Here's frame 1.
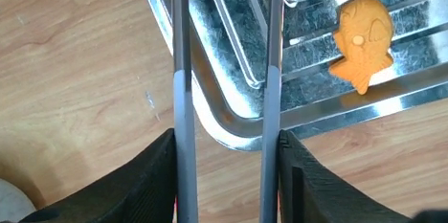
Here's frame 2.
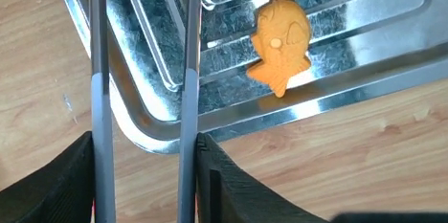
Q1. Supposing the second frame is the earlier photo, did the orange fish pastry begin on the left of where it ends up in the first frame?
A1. yes

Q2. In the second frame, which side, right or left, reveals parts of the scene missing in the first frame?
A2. right

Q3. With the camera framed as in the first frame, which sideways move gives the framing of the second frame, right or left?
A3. right

